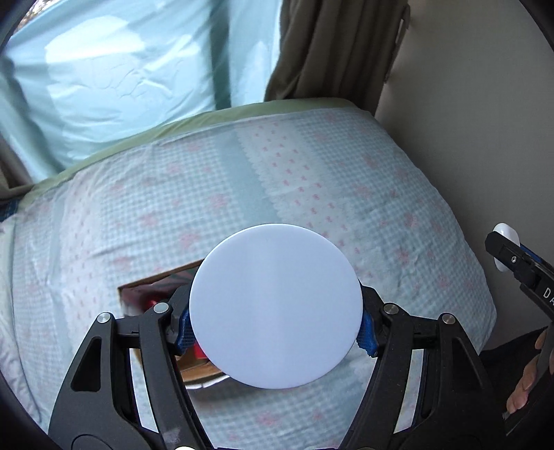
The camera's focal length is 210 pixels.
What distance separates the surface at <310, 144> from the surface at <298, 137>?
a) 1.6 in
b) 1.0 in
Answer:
a
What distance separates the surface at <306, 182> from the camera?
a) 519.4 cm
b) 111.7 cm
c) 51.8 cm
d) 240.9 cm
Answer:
c
